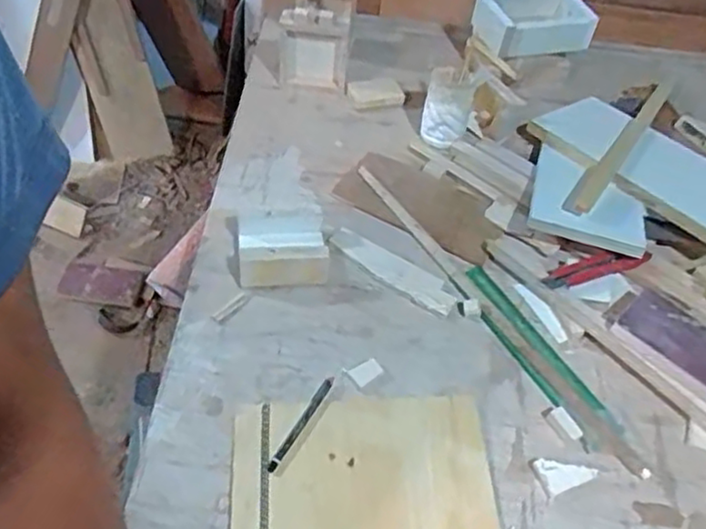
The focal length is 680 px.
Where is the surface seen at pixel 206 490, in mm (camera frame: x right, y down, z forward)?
(-139, 215, 652)

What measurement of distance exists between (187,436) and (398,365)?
0.762 feet

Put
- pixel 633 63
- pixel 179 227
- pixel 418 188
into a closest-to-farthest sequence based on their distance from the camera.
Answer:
pixel 418 188 → pixel 633 63 → pixel 179 227

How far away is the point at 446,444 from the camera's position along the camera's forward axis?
2.266 feet

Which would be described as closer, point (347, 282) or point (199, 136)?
point (347, 282)

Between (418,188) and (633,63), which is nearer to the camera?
(418,188)

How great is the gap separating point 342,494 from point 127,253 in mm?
1315

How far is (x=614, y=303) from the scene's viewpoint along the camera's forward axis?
2.628ft

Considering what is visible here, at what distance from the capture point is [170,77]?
7.330 feet

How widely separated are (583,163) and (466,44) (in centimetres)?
36.5

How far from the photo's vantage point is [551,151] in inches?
36.98

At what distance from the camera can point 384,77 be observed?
1.088 metres

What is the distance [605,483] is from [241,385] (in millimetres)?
384

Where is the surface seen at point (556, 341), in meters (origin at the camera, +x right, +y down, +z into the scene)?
(0.237, 0.090, 0.793)

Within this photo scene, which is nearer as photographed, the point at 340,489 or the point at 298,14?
the point at 340,489

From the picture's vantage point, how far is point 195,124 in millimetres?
2131

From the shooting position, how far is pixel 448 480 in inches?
26.47

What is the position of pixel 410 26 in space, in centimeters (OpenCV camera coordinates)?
(10.4, -42.7, 122.6)

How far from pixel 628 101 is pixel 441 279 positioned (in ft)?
1.638

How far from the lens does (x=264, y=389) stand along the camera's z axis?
0.730 meters

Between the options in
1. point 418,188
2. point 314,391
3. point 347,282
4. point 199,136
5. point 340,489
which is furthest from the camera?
point 199,136

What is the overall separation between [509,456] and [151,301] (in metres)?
1.204

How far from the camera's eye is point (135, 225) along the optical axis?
1871mm
